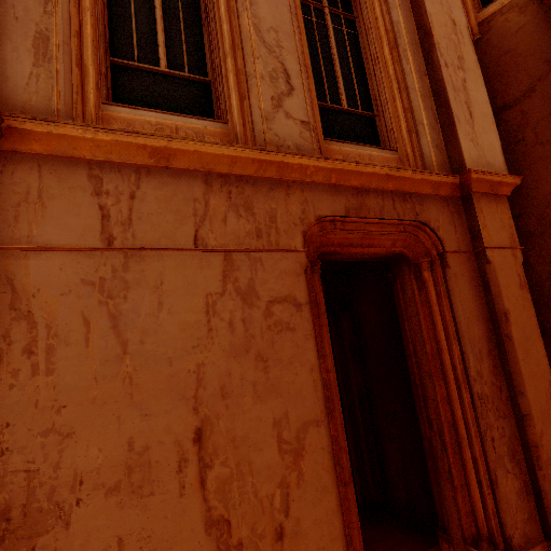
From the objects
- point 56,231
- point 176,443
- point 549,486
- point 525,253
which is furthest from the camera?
point 525,253

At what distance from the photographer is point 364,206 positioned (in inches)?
147

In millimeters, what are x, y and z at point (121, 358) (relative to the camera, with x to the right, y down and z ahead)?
(-1099, 607, 2499)

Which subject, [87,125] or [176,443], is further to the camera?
[87,125]

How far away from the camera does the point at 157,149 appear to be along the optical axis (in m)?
2.97

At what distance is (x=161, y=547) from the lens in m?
2.23

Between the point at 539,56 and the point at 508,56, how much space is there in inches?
17.9

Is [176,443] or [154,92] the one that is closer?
[176,443]

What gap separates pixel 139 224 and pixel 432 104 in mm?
4105

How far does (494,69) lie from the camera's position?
5750 millimetres

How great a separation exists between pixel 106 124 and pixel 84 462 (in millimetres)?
2746

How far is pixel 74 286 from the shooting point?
100 inches

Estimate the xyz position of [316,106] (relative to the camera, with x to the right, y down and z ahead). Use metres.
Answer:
(0.48, -1.90, 4.07)

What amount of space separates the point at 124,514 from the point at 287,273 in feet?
7.11

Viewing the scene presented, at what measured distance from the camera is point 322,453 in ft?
9.15

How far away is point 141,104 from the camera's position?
3.66 m

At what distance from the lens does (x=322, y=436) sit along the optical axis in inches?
112

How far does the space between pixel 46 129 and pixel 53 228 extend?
709mm

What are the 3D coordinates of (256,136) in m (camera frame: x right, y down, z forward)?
(-0.18, -1.35, 3.53)

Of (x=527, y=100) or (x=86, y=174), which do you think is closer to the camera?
(x=86, y=174)

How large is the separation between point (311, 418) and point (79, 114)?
3167mm

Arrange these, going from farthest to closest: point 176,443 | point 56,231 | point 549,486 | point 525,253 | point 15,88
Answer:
point 525,253, point 549,486, point 15,88, point 56,231, point 176,443

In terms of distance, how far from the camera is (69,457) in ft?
7.29
